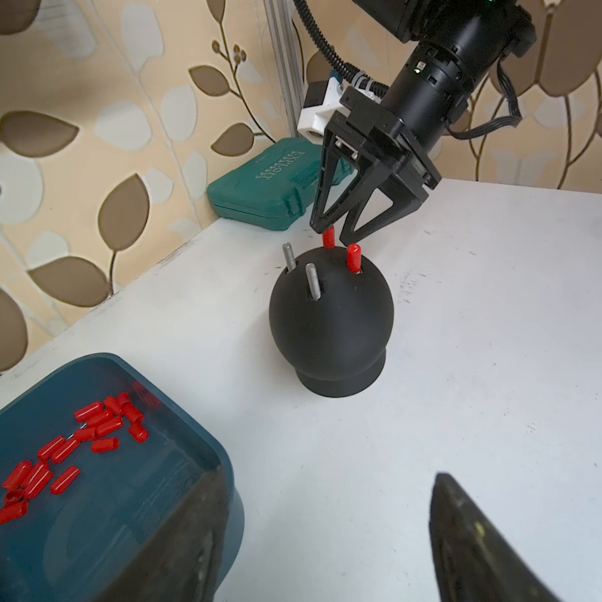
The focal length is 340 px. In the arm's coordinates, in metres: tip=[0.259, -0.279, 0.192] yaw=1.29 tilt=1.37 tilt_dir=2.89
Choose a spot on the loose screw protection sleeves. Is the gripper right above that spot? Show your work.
Loose screw protection sleeves: pixel (70, 444)
Spot straight below the gripper: below the image
Offset right in the image ≈ -0.279 m
Offset up in the image ≈ 0.129 m
Image right, in the arm's axes = (cos(yaw), sin(yaw)) = (cos(1.29), sin(1.29)) = (0.277, 0.961)
Image up, in the arm's axes = (-sin(yaw), cos(yaw)) = (-0.961, 0.277)
Move = offset right × image right + offset up × image up = -0.279 × (0.277, 0.961) + 0.129 × (-0.961, 0.277) = (-0.201, -0.232) m
New position = tip + move = (0.259, -0.279) + (-0.201, -0.232) = (0.058, -0.511) m
Length of the move = √((-0.201)² + (-0.232)²) = 0.307 m
Lined up (within 0.02 m)? 0.307 ≥ 0.02, so no
